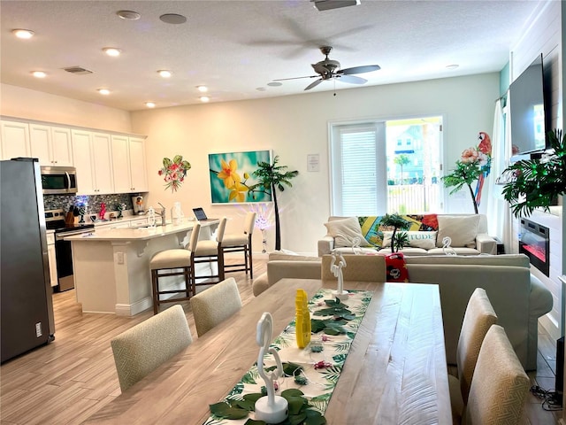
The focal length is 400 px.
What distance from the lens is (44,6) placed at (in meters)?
3.24

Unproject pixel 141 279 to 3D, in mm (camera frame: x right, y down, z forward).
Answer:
(-1608, 761, 4613)

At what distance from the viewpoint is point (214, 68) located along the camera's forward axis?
5.21 m

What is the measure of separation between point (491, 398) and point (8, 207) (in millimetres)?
3723

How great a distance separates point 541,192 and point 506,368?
1.41 m

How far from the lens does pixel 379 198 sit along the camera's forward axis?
22.8 ft

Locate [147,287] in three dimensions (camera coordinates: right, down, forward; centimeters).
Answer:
(-158, 87, 472)

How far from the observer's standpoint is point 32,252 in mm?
3594

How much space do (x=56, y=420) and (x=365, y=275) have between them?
215cm

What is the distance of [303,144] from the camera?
23.3 feet

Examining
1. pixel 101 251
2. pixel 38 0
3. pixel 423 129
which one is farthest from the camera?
pixel 423 129

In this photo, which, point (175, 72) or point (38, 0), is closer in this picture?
point (38, 0)

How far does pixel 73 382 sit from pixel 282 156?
16.5 ft

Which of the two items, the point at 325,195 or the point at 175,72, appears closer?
the point at 175,72

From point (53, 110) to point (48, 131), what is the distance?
65 cm

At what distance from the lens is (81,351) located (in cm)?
361

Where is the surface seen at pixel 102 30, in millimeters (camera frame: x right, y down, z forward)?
(-1684, -1692, 3768)

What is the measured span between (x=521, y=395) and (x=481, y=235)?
4.75m

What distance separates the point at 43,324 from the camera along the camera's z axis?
3709 millimetres

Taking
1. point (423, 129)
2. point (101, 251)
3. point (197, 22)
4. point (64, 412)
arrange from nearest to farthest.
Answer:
1. point (64, 412)
2. point (197, 22)
3. point (101, 251)
4. point (423, 129)

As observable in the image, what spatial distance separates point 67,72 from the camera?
5.08m

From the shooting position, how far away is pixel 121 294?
176 inches

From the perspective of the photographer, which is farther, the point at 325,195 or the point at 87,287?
the point at 325,195
